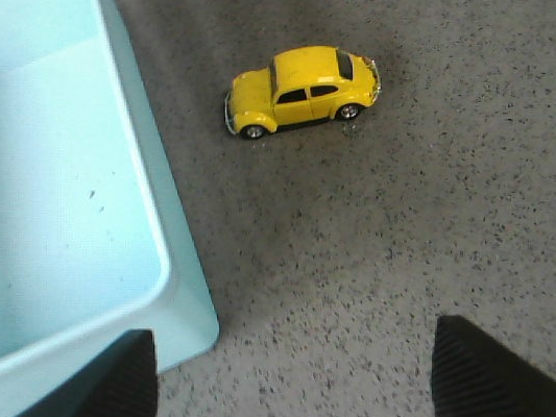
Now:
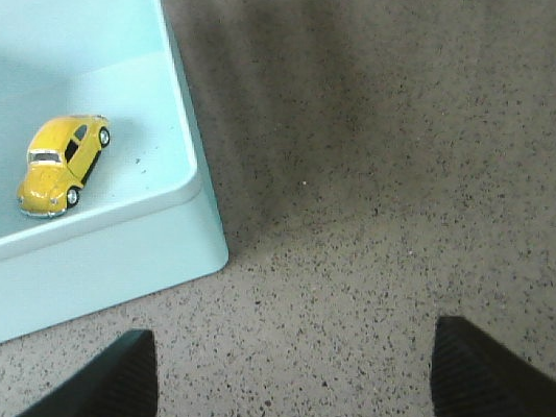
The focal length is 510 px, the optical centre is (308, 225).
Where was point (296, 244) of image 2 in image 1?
[299, 303]
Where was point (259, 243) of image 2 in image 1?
[253, 303]
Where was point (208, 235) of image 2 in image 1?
[194, 331]
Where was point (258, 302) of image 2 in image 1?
[262, 390]
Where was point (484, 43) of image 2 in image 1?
[498, 5]
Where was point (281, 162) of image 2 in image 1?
[266, 187]
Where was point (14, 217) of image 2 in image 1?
out of view
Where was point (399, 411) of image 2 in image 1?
out of view
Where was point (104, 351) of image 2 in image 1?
on the gripper
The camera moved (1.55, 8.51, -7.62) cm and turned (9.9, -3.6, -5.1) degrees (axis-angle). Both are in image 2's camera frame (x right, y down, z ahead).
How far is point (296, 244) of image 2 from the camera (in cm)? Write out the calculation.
Match in image 1: (299, 303)
Lens distortion: small
Corrected for the turn = (299, 303) rotated by (-9.9, 3.6, 5.1) degrees = (320, 397)
Disparity in y = 397 - 244 = 153 px
Pixels from centre = 397 - 225 = 172 px
Depth = (focal length * move down - pixels from centre * move ahead) / disparity = (510 * 8.51 - 172 * (-7.62)) / 153 = (4340.1 - (-1310.64)) / 153 = 5650.74 / 153 = 36.9 cm
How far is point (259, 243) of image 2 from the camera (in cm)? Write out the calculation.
Match in image 1: (253, 303)
Lens distortion: small
Corrected for the turn = (253, 303) rotated by (-9.9, 3.6, 5.1) degrees = (273, 392)
Disparity in y = 392 - 243 = 149 px
Pixels from centre = 392 - 225 = 167 px
Depth = (focal length * move down - pixels from centre * move ahead) / disparity = (510 * 8.51 - 167 * (-7.62)) / 149 = (4340.1 - (-1272.54)) / 149 = 5612.64 / 149 = 37.7 cm
